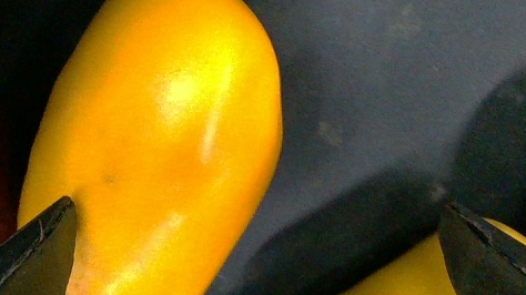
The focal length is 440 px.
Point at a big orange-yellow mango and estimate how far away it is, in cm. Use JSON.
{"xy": [160, 134], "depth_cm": 9.7}
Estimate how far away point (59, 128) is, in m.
0.104
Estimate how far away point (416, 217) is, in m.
0.134
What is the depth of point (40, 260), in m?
0.081
